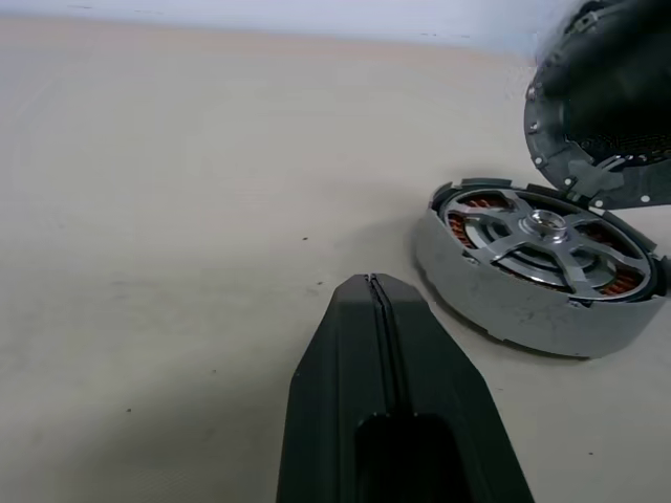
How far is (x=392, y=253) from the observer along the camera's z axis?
0.185 metres

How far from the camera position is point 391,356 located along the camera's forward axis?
0.216 feet

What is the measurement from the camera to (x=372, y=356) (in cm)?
6.6

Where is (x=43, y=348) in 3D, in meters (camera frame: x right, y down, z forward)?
(-0.085, 0.028, 0.119)

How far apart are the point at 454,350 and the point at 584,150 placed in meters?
0.143

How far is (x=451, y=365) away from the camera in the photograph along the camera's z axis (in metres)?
0.066

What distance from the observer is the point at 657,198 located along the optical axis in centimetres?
15.9

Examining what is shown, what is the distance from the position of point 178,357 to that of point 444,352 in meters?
0.086

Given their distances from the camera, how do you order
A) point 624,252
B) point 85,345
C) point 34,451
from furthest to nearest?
1. point 624,252
2. point 85,345
3. point 34,451

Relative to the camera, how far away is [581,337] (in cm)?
13.9

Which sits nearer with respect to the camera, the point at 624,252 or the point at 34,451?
the point at 34,451

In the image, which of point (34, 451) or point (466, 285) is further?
point (466, 285)

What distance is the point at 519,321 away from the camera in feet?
0.459

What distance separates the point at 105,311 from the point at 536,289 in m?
0.139

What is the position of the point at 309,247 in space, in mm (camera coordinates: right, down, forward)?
(-11, -2, 179)

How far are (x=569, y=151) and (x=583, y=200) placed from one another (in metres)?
0.022

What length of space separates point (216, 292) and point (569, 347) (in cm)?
12.4

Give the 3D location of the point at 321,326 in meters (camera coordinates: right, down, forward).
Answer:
(-0.003, 0.014, 0.079)

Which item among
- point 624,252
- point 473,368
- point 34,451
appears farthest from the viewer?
point 624,252

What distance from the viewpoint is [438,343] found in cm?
6.9

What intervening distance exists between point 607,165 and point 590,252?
0.041 meters

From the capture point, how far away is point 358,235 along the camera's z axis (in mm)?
192

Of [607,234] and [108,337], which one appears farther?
[607,234]
